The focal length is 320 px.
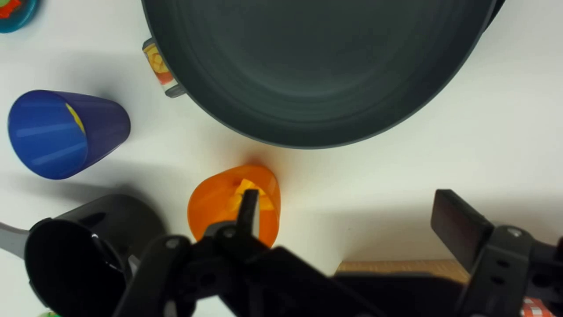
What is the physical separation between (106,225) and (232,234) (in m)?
0.239

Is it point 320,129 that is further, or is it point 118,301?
point 118,301

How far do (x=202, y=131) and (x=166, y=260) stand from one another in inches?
9.78

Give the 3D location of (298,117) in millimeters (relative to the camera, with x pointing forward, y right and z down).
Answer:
(279, 14, -36)

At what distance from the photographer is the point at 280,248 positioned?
0.328 ft

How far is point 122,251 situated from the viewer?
290 millimetres

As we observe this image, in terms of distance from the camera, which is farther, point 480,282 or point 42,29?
point 42,29

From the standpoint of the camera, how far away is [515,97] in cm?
27.9

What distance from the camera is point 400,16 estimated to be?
258 mm

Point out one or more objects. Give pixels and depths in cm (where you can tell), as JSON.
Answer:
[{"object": "black pot", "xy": [88, 251], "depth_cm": 36.7}, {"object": "small can", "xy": [160, 68]}, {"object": "blue cup", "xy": [65, 132], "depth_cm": 33.1}, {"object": "orange cup", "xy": [211, 200]}]

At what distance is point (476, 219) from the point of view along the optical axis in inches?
5.00

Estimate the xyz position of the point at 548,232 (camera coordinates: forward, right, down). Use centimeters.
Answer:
(30.5, 25.1, 6.9)

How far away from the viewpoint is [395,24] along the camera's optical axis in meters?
0.260

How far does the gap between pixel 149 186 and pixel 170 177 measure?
0.030 meters

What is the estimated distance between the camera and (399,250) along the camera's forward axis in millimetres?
334

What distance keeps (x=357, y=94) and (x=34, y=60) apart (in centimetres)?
34.3

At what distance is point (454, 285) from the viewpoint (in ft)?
0.303

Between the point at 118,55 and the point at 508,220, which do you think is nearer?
the point at 508,220
